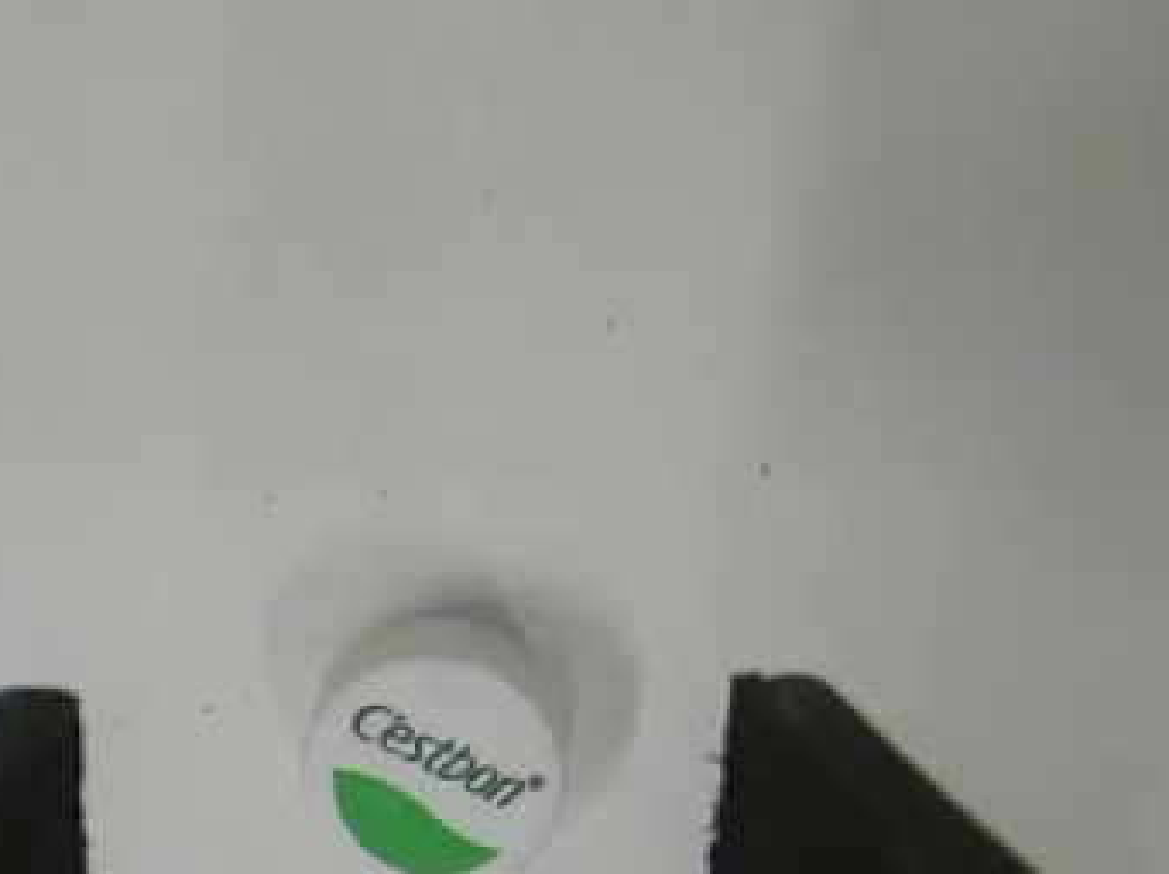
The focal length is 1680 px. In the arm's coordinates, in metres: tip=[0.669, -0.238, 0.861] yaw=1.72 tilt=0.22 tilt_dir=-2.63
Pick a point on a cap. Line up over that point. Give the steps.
Cap: pixel (437, 779)
Spot straight below the gripper: (428, 653)
Gap right in the picture ≈ 0.001 m
Gap up in the picture ≈ -0.012 m
Picture right, in the arm's axes = (cos(yaw), sin(yaw)) = (cos(1.72), sin(1.72)) = (-0.149, 0.989)
Picture up, in the arm's axes = (-sin(yaw), cos(yaw)) = (-0.989, -0.149)
Move = gap right · picture right + gap up · picture up = 0.001 · (-0.149, 0.989) + (-0.012) · (-0.989, -0.149) = (0.012, 0.003) m
Goal = tip + move = (0.669, -0.238) + (0.012, 0.003) = (0.681, -0.235) m
Distance to move = √(0.012² + 0.003²) = 0.012 m
Lined up already (within 0.02 m)? 0.012 < 0.02, so yes
